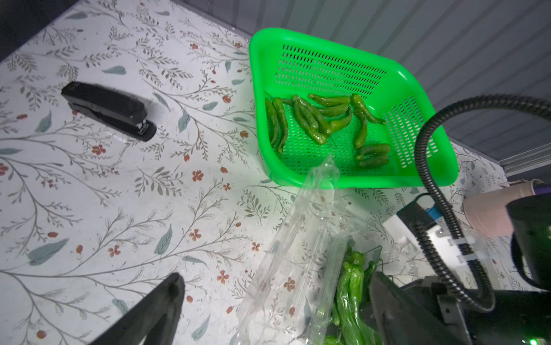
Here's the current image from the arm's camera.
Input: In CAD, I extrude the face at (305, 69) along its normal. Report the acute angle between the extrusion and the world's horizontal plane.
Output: 12°
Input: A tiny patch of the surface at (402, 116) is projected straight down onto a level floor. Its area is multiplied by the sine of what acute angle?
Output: 11°
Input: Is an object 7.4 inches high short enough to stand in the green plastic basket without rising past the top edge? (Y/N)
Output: N
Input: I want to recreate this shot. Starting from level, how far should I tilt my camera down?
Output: 60°
